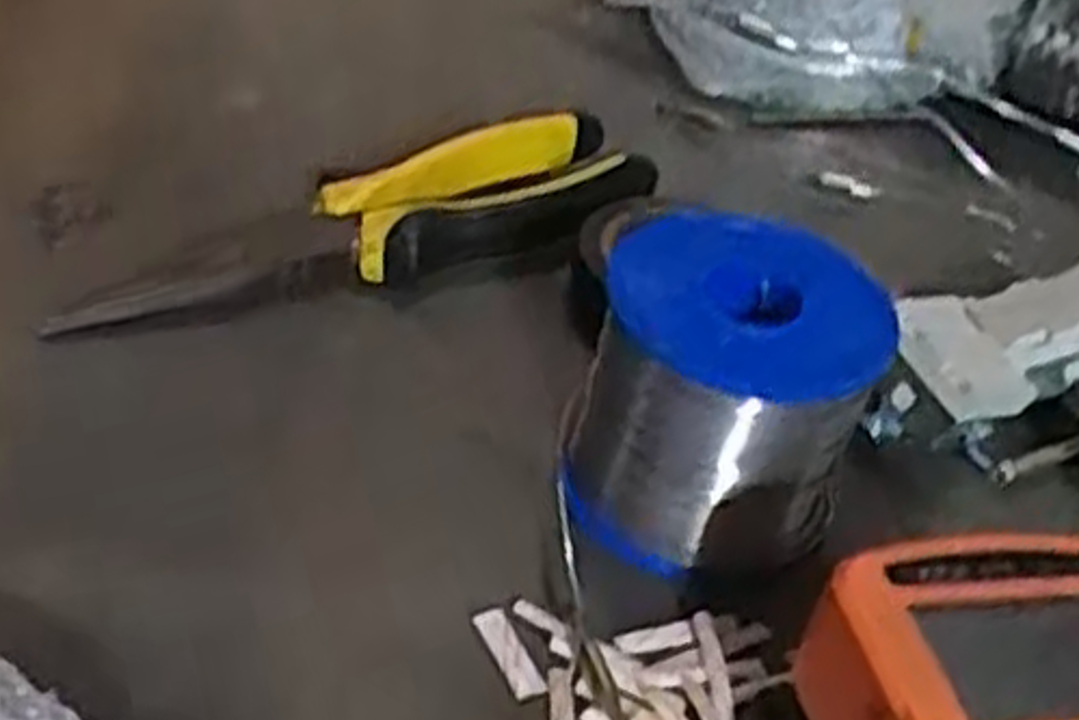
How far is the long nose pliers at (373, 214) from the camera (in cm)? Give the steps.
Edge pixels: (42, 323), (647, 156)
True size parallel to the image plane ≈ 18.8 cm
Apparent size = sqrt((647 - 42)^2 + (323 - 156)^2) = 628 px
Focal length ≈ 1420 px
Distance = focal length * true size / apparent size = 1420 * 18.8 / 628 = 42.5 cm
